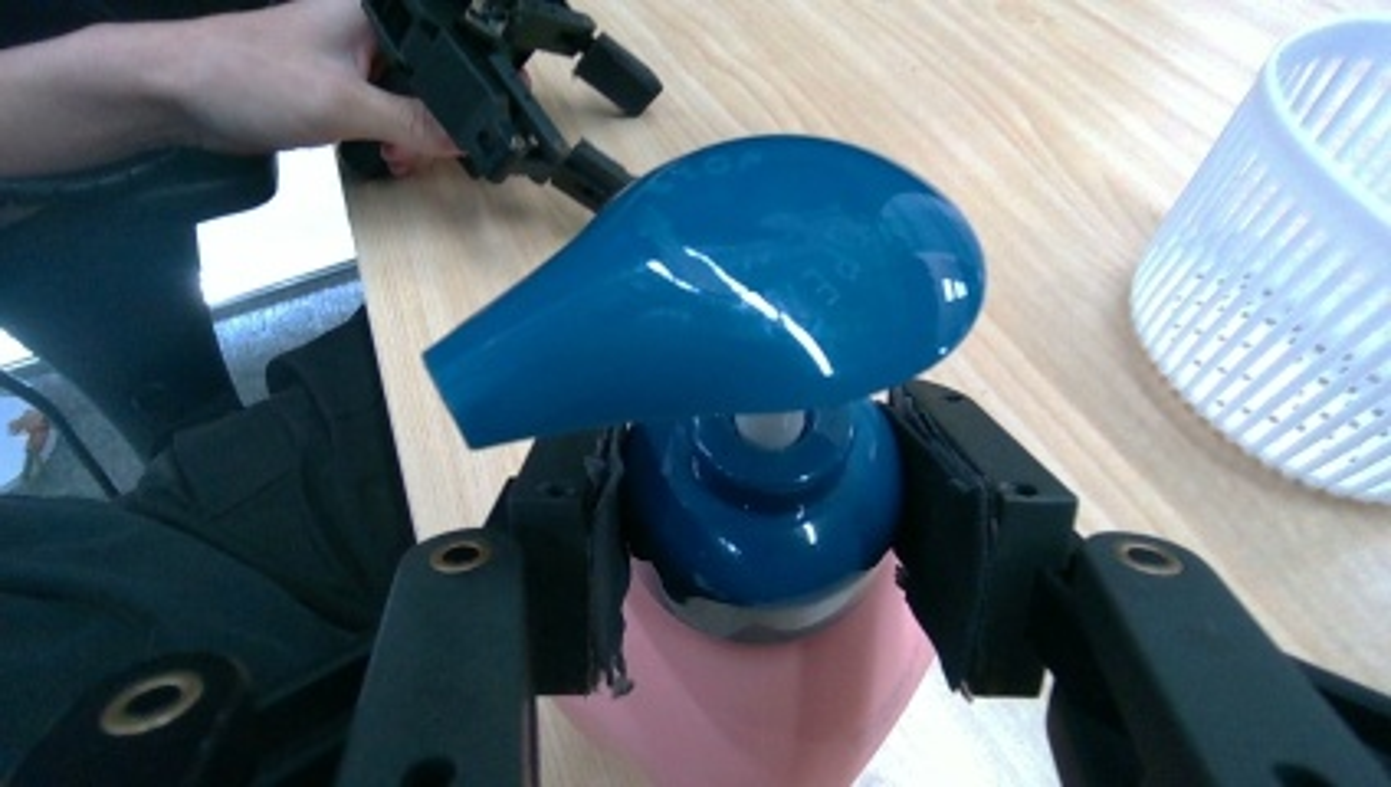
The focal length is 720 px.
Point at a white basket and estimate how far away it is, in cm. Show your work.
Pixel: (1261, 277)
Endpoints: (1261, 73), (1261, 457)
Size in the image = 457 − 73 = 384 px
Actual size ≈ 11.9 cm
Distance from the camera = focal length × actual size / size in the image = 720 × 11.9 / 384 = 22.3 cm
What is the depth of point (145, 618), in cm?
22.4
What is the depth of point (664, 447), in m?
0.088
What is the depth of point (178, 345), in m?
0.404
